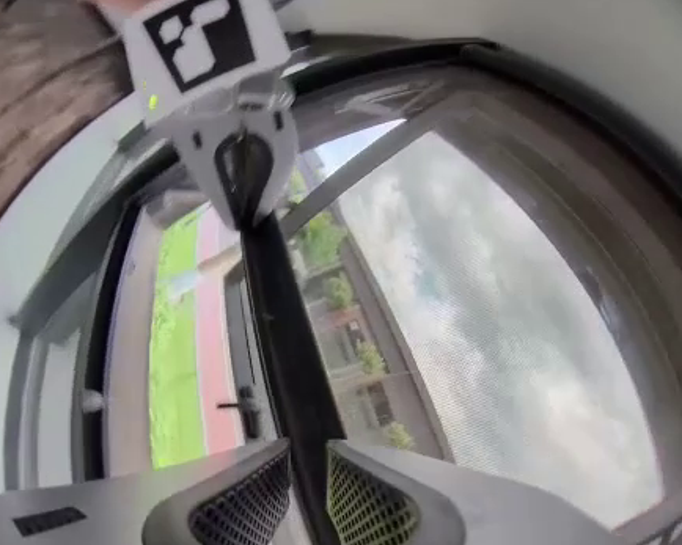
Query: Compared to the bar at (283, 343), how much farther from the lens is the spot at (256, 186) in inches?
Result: about 2.7 inches
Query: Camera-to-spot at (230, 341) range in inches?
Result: about 21.2 inches
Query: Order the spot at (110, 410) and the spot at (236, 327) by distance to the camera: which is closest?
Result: the spot at (110, 410)
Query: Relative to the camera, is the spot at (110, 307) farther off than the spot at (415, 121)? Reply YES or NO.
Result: NO
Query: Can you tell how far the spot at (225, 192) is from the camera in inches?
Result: about 7.8 inches
